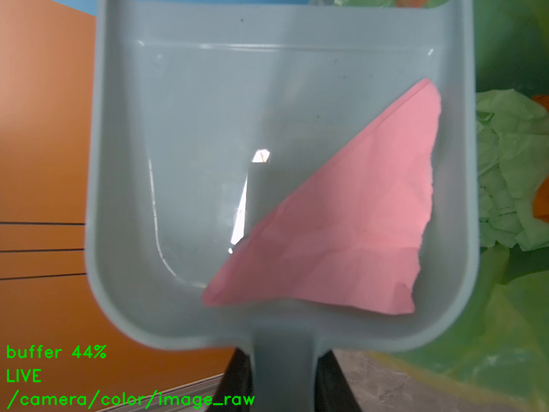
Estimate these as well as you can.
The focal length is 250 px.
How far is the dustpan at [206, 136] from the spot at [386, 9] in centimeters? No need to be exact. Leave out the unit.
8
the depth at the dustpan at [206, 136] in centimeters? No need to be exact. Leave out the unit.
10
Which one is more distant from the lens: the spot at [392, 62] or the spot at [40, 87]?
spot at [40, 87]
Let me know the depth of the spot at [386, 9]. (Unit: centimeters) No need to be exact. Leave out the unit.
9
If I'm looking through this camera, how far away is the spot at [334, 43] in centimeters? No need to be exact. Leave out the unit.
9
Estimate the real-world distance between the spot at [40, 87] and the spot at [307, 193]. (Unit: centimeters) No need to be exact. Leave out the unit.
28
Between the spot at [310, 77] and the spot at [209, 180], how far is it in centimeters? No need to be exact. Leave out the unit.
5
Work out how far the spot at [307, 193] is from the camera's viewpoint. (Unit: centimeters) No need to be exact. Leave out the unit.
9
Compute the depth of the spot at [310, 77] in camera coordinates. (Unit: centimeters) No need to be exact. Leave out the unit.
9
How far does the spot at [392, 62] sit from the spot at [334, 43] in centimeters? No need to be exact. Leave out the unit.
2
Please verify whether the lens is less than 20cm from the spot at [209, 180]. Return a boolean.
true
